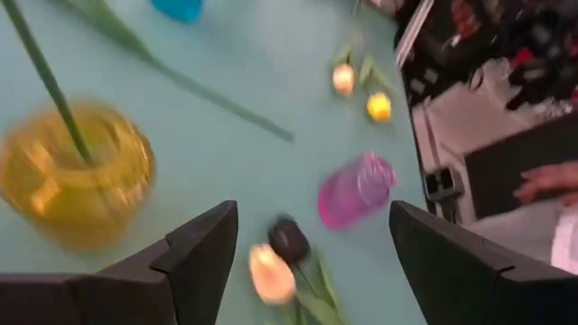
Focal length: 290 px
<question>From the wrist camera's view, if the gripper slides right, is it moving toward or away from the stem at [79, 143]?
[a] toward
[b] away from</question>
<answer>b</answer>
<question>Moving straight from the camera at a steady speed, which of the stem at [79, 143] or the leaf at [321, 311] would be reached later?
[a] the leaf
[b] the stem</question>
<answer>a</answer>
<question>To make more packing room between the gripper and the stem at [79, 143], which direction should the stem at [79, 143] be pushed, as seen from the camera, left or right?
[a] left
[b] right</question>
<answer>a</answer>
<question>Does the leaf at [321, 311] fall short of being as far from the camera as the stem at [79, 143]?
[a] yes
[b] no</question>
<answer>b</answer>
